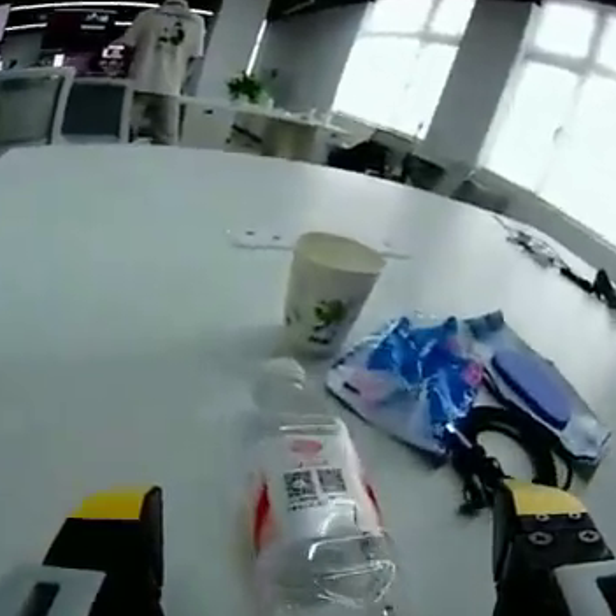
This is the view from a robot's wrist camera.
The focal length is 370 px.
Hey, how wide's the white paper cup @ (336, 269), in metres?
0.056
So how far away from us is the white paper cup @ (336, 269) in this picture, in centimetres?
24.5
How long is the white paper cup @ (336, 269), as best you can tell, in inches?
3.8
